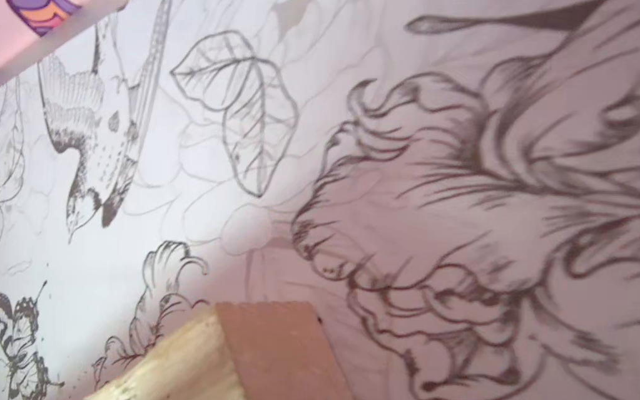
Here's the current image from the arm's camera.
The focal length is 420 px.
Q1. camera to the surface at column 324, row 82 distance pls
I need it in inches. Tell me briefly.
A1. The distance from the camera to the surface at column 324, row 82 is 5.0 inches.

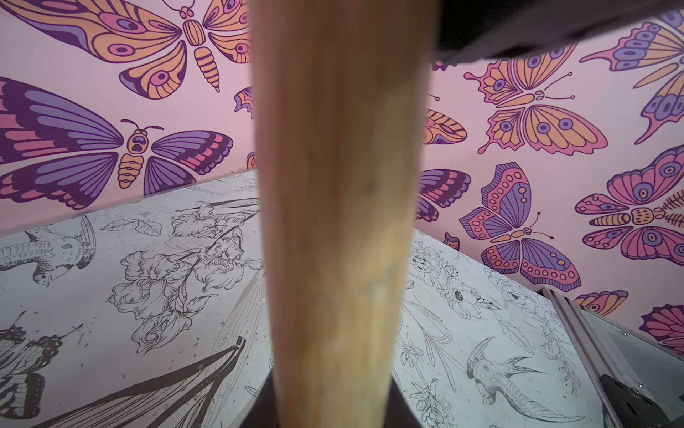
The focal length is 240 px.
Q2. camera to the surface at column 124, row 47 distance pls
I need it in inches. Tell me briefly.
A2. The distance from the camera to the surface at column 124, row 47 is 12.5 inches.

